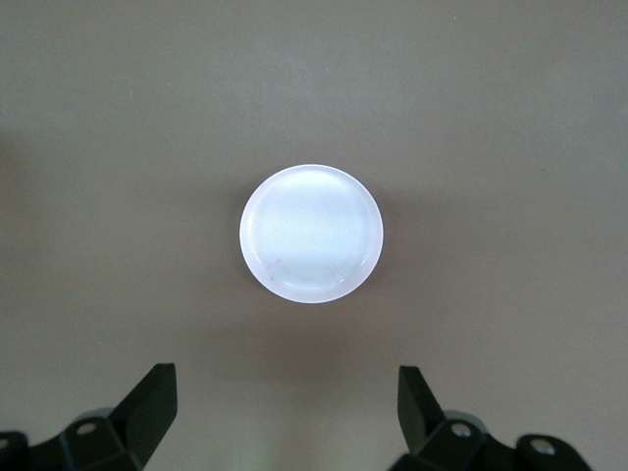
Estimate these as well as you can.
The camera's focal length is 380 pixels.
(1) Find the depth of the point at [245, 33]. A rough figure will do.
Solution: 0.44 m.
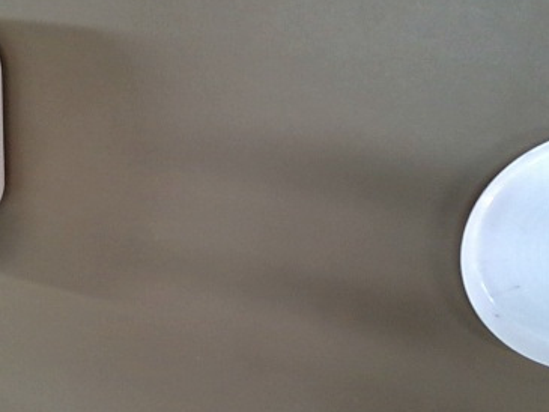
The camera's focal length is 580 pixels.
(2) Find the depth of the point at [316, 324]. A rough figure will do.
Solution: 0.52 m.
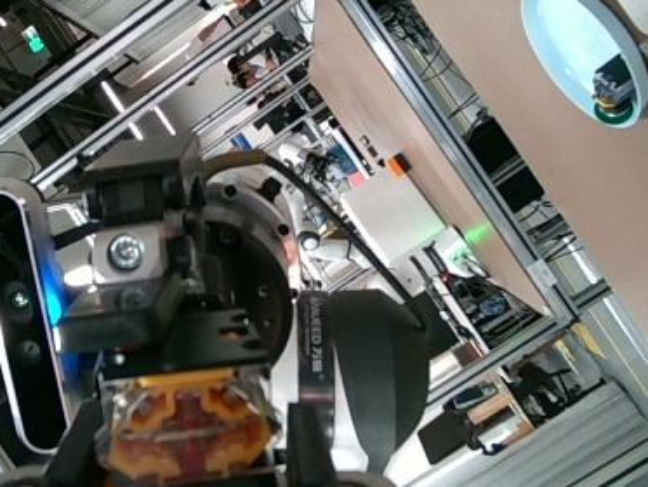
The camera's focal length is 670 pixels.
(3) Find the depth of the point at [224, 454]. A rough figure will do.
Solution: 0.15 m.
